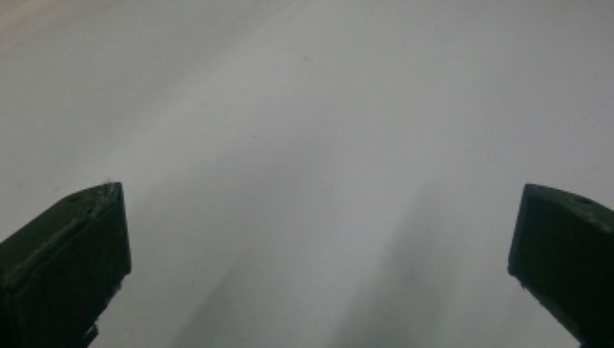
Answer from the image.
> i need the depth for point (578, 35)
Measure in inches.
8.3 in
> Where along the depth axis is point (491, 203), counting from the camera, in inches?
6.0 in
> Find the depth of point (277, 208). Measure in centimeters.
14.4 cm
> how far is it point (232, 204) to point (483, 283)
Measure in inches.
3.6 in
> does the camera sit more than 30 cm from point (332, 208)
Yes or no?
No
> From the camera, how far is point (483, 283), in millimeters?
136 mm
